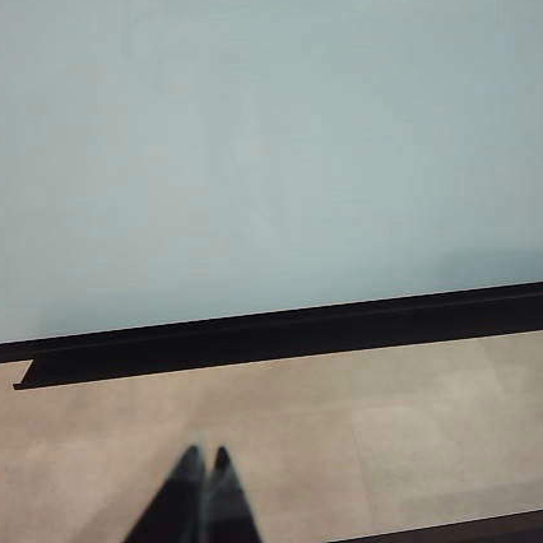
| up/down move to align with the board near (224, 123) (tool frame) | Down: 2.3 centimeters. |
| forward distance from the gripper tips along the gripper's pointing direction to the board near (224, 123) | 25.8 centimeters. |
